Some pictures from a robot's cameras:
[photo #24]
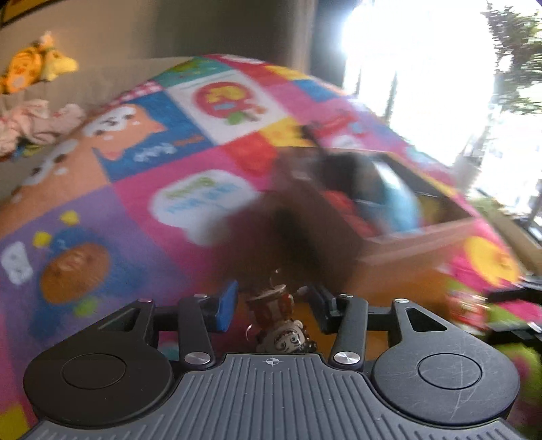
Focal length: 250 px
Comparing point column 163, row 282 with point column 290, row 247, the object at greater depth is point column 290, row 247.
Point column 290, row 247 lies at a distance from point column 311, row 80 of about 22 inches.
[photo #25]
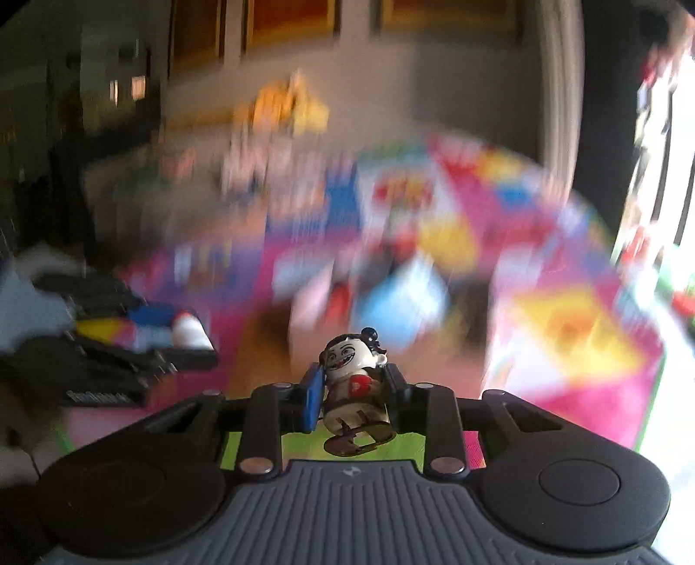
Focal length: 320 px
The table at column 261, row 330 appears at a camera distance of 16 inches.
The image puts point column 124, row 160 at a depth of 68 inches.
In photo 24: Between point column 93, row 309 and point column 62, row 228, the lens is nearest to point column 93, row 309.
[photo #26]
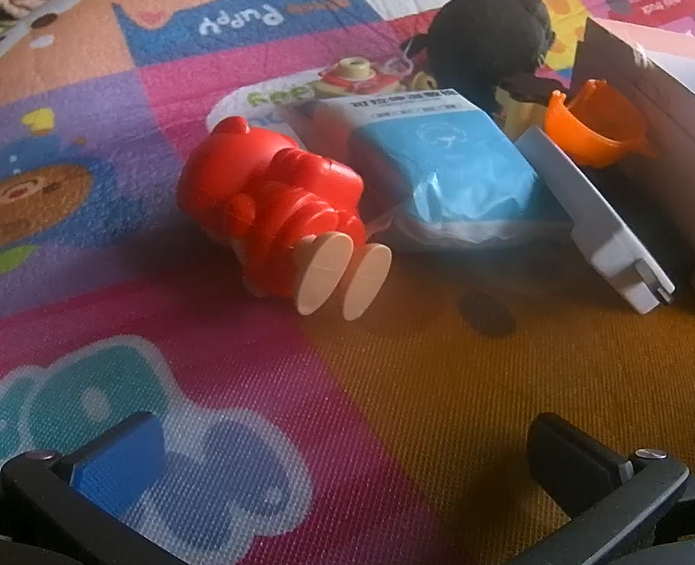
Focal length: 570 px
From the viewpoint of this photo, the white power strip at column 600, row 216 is 7 inches away.
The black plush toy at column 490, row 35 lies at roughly 12 inches from the camera.
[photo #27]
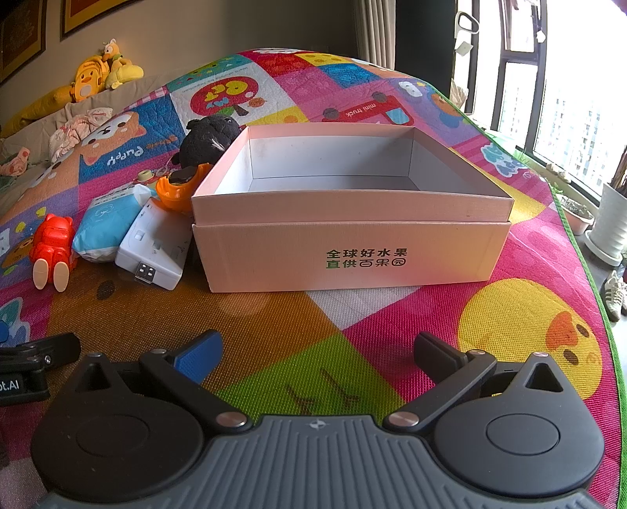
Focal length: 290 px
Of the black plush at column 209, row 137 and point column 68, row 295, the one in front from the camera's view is point column 68, row 295.
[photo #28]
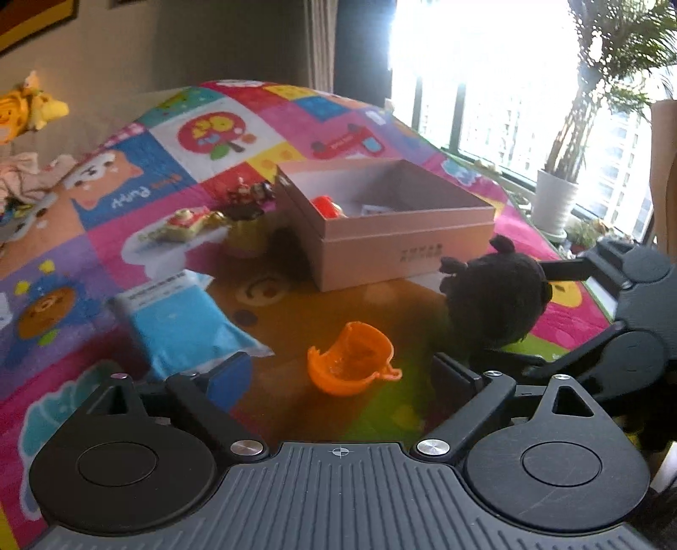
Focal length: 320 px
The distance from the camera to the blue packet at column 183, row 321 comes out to 7 inches.
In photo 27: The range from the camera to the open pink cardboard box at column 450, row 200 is 6 inches.
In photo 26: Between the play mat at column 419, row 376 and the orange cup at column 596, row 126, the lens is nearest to the play mat.
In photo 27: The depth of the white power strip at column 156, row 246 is 7 inches.
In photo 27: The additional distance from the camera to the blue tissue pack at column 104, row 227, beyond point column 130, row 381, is 4 inches.
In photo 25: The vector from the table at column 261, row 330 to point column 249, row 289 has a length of 5 inches.
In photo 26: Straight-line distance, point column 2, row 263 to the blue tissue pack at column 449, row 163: 7 inches.
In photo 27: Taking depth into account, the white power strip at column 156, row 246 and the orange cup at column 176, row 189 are 2 inches apart.
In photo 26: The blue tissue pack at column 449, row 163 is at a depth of 8 inches.
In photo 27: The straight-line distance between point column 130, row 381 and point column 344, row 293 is 5 inches.
